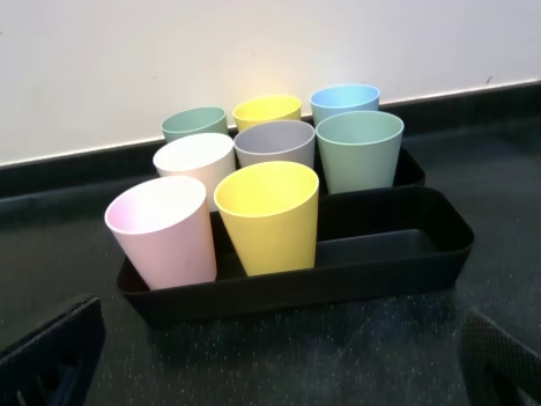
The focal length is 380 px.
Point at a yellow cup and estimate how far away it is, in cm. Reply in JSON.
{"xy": [267, 192], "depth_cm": 31.5}
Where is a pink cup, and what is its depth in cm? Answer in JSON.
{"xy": [152, 212], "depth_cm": 31.6}
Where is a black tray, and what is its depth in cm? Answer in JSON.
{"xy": [397, 237], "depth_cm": 33.5}
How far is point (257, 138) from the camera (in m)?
0.397
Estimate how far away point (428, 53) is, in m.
0.441
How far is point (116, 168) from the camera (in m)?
0.524
